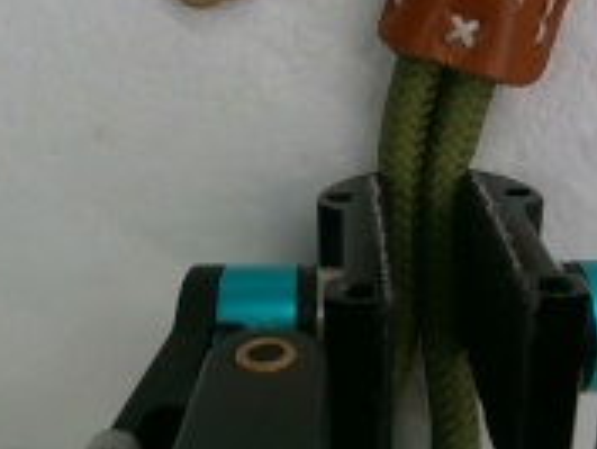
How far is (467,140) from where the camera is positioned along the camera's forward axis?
0.090 metres

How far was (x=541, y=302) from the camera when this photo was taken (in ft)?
0.226

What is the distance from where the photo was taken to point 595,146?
106 millimetres

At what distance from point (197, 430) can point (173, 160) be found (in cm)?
5.9

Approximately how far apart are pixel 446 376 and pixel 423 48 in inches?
1.65

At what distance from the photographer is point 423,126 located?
90 mm

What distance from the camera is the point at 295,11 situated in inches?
4.19

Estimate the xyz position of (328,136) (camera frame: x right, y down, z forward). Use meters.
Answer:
(0.005, -0.013, 0.108)

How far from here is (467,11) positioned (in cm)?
9.4

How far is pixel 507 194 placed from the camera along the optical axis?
0.286 feet

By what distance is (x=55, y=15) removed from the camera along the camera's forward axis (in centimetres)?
10.9

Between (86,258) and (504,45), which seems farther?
(86,258)

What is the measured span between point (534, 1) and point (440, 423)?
55 mm

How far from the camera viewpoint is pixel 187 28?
10.8 cm

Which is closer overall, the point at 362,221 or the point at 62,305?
the point at 362,221

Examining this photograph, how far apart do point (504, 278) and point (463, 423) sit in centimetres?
2.5

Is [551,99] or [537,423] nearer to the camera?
[537,423]

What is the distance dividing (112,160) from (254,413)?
6.2cm

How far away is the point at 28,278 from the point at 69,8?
0.041 meters

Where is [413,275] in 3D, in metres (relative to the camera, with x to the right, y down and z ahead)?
(0.014, 0.006, 0.091)

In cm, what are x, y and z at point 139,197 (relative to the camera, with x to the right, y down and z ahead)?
(-2.4, -0.4, 11.2)
